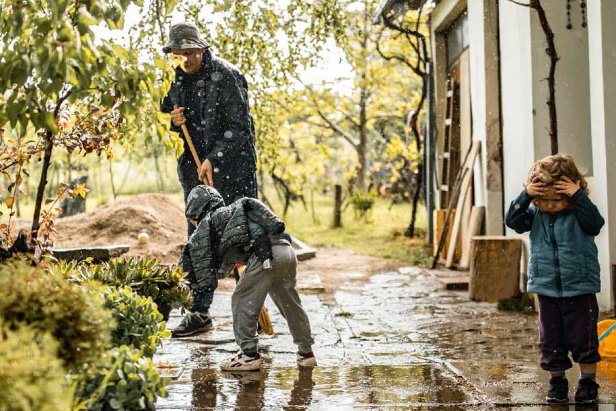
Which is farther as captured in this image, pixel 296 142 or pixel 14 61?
pixel 296 142

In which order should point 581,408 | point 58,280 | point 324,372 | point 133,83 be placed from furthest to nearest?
point 324,372
point 581,408
point 133,83
point 58,280

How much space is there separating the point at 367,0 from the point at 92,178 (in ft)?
37.8

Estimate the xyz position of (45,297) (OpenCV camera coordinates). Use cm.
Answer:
(-81, 28, 233)

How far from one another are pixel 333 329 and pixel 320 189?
16667 mm

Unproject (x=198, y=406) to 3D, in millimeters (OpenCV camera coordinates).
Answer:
(-516, 944, 3545)

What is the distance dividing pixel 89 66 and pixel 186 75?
8.97 ft

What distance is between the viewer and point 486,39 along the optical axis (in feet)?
26.3

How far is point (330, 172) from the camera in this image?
27297mm

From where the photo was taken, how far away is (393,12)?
1078 cm

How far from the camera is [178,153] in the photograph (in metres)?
3.61

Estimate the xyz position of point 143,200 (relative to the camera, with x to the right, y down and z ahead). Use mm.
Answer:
(-2499, -74, 11445)

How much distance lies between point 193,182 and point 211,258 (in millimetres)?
1540

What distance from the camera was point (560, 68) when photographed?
631cm

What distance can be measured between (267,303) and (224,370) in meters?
2.56

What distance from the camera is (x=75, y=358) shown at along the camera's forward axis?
2336 mm

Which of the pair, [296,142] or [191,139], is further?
[296,142]

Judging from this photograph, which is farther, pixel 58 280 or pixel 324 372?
pixel 324 372

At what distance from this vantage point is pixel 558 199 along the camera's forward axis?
12.5 feet

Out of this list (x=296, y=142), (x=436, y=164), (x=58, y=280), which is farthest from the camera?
(x=296, y=142)

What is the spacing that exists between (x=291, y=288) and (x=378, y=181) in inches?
764

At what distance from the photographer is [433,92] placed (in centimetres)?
1122

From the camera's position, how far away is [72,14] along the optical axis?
2.93m
